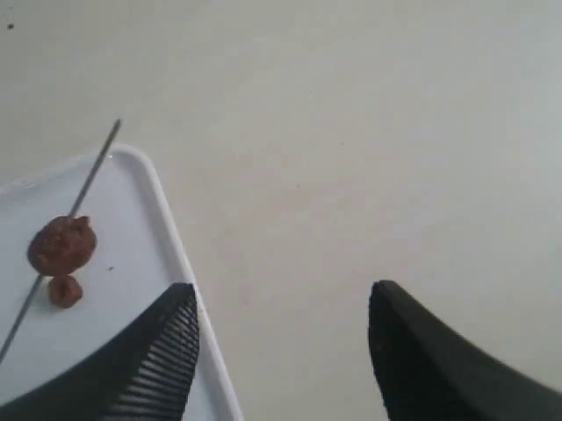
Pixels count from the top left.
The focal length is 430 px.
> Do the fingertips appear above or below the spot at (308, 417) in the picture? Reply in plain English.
In the picture, the fingertips are above the spot at (308, 417).
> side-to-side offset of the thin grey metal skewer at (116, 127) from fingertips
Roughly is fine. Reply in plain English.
From here, 13 cm left.
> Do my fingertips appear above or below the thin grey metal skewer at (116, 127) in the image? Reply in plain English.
The fingertips appear below the thin grey metal skewer at (116, 127) in the image.
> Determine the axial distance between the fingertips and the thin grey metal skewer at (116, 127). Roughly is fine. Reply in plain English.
Close to 25 cm.
